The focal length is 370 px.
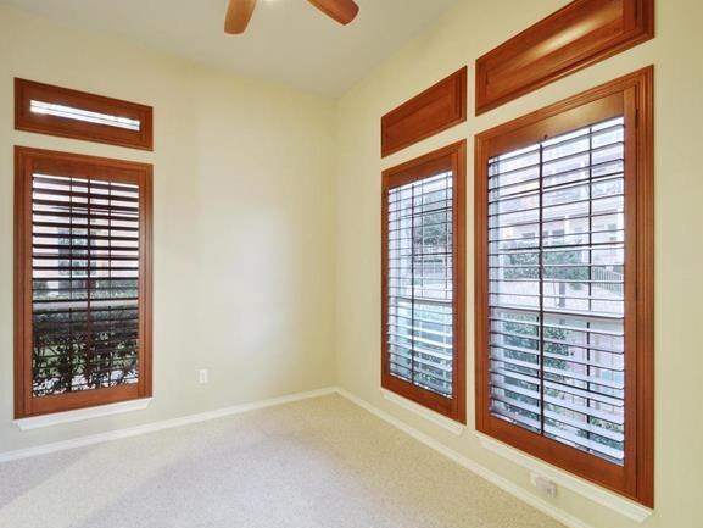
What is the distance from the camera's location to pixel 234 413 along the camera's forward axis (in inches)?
131

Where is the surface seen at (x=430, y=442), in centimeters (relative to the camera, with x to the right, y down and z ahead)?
(57, 129, 276)

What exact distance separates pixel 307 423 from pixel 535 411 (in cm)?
181

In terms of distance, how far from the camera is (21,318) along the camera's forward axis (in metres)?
2.49

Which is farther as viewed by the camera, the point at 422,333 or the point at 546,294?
the point at 422,333

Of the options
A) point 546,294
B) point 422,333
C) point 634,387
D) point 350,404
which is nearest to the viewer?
point 634,387

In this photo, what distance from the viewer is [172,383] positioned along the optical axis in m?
3.08

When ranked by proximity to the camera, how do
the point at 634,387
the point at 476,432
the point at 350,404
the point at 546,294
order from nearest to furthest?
1. the point at 634,387
2. the point at 546,294
3. the point at 476,432
4. the point at 350,404

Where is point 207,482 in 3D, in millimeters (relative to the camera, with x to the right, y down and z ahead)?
(-875, 1320, 2276)

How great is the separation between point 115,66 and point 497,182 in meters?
2.97

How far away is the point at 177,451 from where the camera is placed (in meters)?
2.65

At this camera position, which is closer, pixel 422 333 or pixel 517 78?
pixel 517 78

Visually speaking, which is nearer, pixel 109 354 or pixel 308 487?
pixel 308 487

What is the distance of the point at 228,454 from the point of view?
2621 millimetres

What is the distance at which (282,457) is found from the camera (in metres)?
2.59

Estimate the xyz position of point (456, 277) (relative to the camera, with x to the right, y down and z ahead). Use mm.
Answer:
(702, 87, 2537)

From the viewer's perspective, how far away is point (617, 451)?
5.81ft

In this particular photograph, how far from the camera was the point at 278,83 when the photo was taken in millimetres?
3536

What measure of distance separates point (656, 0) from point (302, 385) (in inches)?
143

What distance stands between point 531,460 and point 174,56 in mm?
3846

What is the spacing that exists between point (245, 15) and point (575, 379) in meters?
2.56

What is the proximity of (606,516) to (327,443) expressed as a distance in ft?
5.60

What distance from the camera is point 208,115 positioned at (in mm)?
3214
